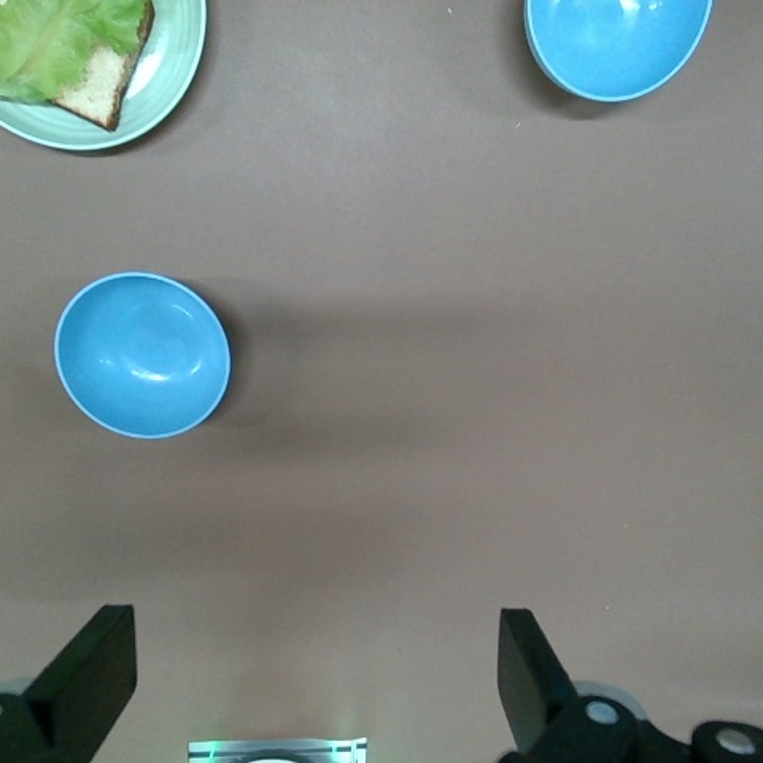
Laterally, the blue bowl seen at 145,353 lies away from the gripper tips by 17 cm to the left.
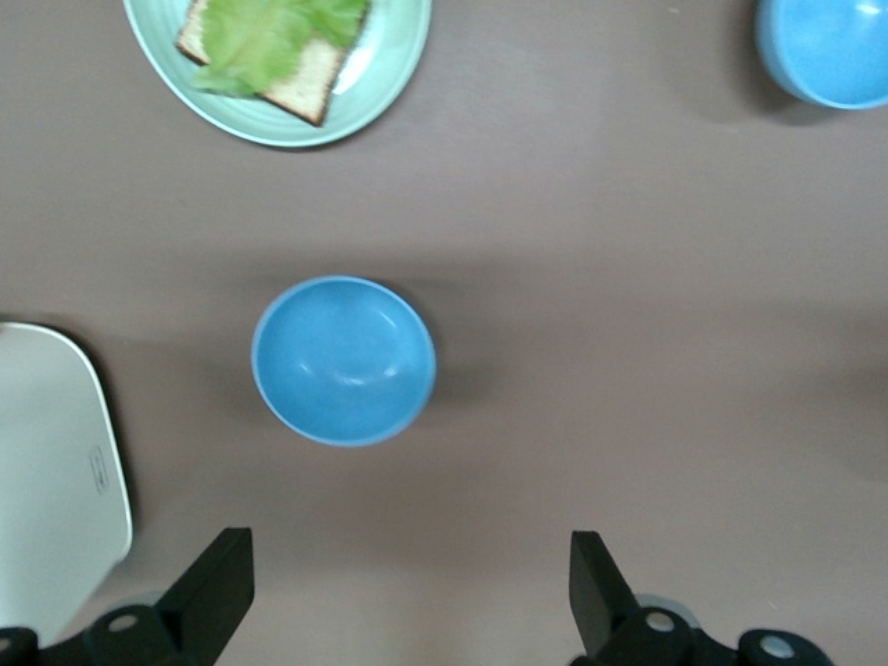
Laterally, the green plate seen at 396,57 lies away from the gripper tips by 3 cm to the left.
